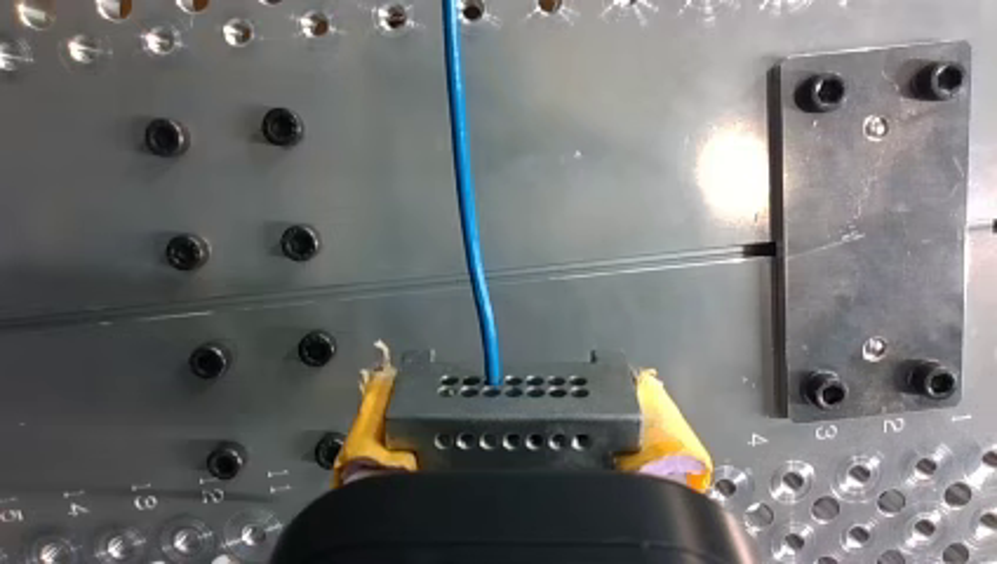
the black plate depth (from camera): 7.5 inches
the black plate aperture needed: 2.0 inches
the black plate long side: 3.9 inches
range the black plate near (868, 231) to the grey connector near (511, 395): 5.0 inches
